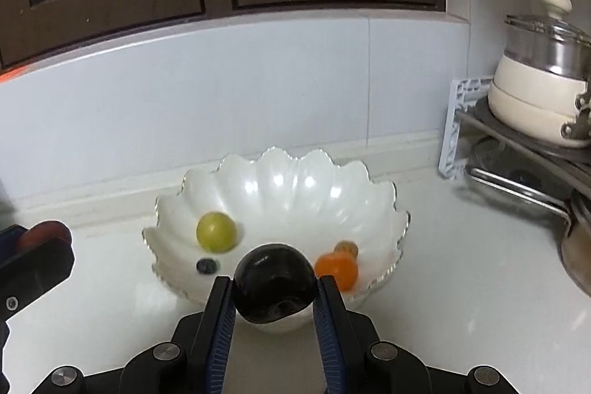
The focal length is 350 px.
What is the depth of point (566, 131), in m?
0.296
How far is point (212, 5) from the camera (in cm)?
43.7
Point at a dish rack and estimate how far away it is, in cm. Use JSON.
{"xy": [569, 165], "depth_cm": 29.2}
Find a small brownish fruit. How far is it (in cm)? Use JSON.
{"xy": [347, 247], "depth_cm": 37.1}
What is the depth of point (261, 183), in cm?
48.0
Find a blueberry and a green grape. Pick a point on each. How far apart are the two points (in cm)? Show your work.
Blueberry: at (205, 265), depth ≈ 37.2 cm
Green grape: at (217, 232), depth ≈ 39.3 cm
Difference across the image ≈ 3.6 cm
Depth difference = 39.3 - 37.2 = 2.1 cm
Distance = sqrt(difference across the image^2 + depth difference^2) = sqrt(3.6^2 + 2.1^2) = 4.2 cm
